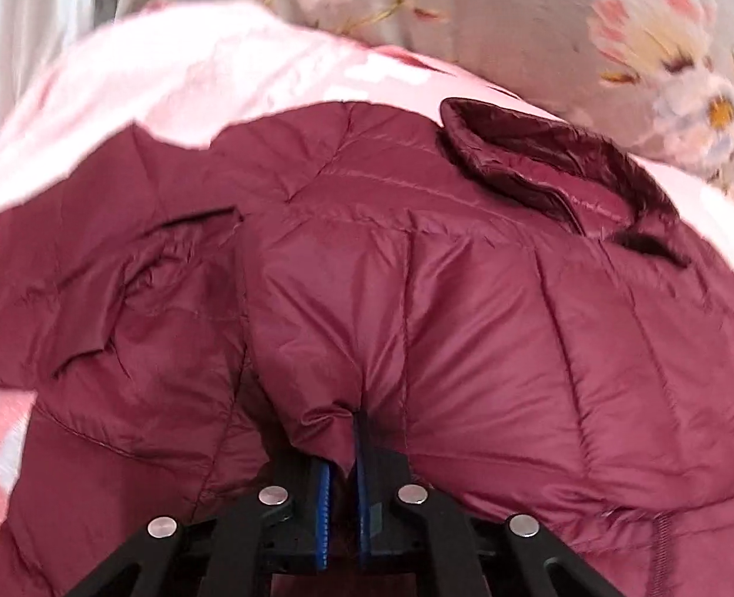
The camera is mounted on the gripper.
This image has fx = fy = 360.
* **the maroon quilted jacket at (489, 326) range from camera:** 5 inches
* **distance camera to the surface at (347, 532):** 3 inches
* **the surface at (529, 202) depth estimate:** 9 inches
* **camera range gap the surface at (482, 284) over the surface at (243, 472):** 2 inches
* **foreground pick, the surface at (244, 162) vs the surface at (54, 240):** The surface at (54, 240)
